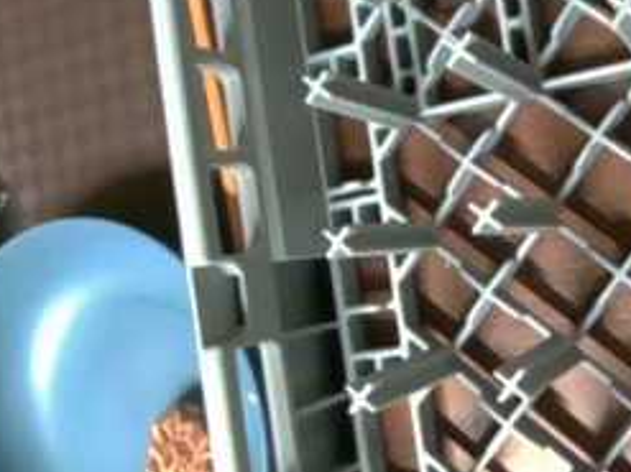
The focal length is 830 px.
What's the depth to the rack at (616, 162), in cm? Roughly is fine.
32
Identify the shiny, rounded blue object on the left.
It looks like a blue bowl or dish.
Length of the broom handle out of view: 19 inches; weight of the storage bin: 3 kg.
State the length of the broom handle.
The broom handle is 19 inches long.
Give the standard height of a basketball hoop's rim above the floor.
10 feet (about 3.05 m).
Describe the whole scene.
A grey plastic frame with a lattice and protruding cross-shaped posts fills the right side, with brown surfaces showing through its gaps. A shiny, rounded blue object sits at the lower left, with a rough, orange-brown patterned object by it. A thin orange strip shows through the slots along the frame's edge.
Say the depth of the spot at (417, 146). In cm, please. Roughly is fine.
36
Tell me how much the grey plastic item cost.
Can't tell from the photo.
What's the z-distance of the spot at (162, 238) from the camera, in cm? Roughly is fine.
43
Estimate how far from the lens the spot at (494, 386) is. In cm, please. Roughly is fine.
35
